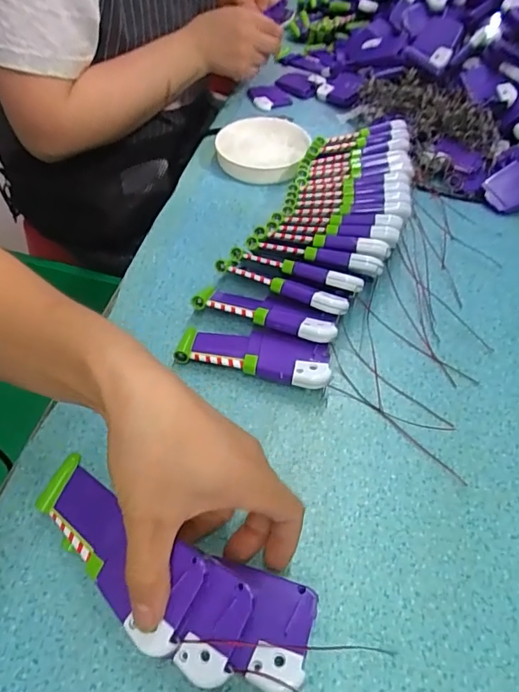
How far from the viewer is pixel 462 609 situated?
0.939 feet

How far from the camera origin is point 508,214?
565mm

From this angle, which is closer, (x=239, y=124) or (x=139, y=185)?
(x=239, y=124)

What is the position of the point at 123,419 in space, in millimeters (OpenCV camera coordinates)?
(-62, 33, 224)

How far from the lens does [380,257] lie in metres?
0.420

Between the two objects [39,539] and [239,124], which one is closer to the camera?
[39,539]

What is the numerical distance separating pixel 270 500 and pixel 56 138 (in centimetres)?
53.8

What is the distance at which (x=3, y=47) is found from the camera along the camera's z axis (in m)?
0.525

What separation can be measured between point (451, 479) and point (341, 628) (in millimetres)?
127

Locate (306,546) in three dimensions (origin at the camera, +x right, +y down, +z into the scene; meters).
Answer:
(0.029, 0.125, 0.306)

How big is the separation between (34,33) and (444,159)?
47.2 cm

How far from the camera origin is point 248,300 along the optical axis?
1.356 ft

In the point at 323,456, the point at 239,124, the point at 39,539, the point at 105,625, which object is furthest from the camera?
the point at 239,124

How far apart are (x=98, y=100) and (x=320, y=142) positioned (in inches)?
12.96

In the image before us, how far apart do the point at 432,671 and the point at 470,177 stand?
1.693 feet

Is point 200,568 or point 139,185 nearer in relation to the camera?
point 200,568

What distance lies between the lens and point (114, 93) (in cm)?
66.3

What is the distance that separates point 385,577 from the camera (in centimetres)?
29.5

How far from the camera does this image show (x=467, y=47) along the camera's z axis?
2.131ft

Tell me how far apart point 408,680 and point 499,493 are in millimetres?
134

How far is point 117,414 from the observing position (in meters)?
0.225

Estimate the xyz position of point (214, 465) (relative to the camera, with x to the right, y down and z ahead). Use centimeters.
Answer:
(-2.1, 5.6, 23.1)

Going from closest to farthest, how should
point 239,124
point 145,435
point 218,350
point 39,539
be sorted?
point 145,435, point 39,539, point 218,350, point 239,124
